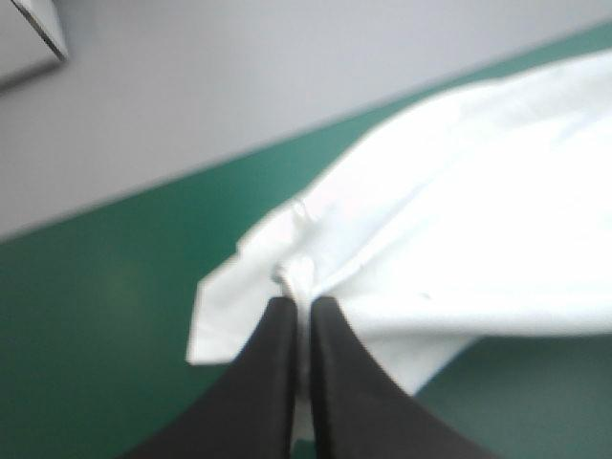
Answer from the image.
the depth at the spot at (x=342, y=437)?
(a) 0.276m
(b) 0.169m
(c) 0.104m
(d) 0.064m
(d)

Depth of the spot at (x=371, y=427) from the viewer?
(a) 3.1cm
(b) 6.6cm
(b)

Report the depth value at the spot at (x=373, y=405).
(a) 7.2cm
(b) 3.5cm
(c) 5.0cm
(a)

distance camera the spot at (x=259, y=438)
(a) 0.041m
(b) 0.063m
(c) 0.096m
(b)

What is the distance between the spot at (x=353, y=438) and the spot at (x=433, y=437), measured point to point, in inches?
0.4in

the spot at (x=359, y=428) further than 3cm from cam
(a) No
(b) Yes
(b)

